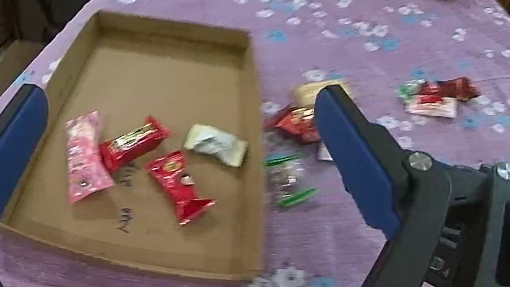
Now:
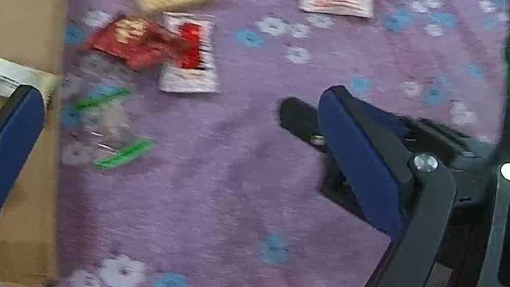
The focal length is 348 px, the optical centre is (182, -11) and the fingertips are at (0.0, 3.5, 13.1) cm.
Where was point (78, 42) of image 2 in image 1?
[258, 122]
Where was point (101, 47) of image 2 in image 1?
[282, 127]
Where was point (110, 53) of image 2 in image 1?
[287, 131]
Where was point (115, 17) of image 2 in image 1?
[289, 107]
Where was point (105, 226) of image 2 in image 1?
[279, 246]
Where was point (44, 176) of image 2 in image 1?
[245, 210]
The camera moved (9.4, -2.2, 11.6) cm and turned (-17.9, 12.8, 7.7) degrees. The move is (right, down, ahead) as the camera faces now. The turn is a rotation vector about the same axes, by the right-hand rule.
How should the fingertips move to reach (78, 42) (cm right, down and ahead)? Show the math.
Same point in image 1: (258, 122)
Lens distortion: too large to triangulate
Depth by eye: about 27.4 cm
Right of the camera: about -8.5 cm
Down from the camera: about 4.3 cm
From the fingertips = (right, down, depth) - fingertips = (-8.5, 4.3, 27.4) - (0.0, 3.5, 13.1) = (-8.5, 0.8, 14.3) cm
Between the fingers? no
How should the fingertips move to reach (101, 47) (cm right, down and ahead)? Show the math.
Same point in image 1: (282, 127)
Lens distortion: too large to triangulate
Depth by eye: about 25.3 cm
Right of the camera: about -6.1 cm
Down from the camera: about 4.3 cm
From the fingertips = (right, down, depth) - fingertips = (-6.1, 4.3, 25.3) - (0.0, 3.5, 13.1) = (-6.1, 0.8, 12.2) cm
Between the fingers? no
